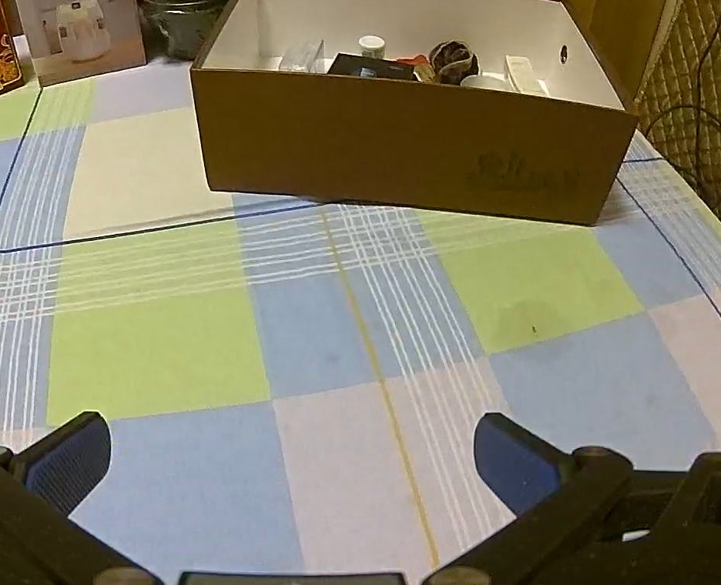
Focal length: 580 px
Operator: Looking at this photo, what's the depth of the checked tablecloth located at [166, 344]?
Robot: Roughly 37.0 centimetres.
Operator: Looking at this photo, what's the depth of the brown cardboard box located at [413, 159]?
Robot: Roughly 43.3 centimetres.
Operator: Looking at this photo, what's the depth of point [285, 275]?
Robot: Roughly 41.7 centimetres.
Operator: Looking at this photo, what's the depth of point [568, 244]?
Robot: Roughly 45.8 centimetres.
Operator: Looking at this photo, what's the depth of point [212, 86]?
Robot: Roughly 38.9 centimetres.
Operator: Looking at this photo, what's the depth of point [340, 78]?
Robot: Roughly 37.8 centimetres.
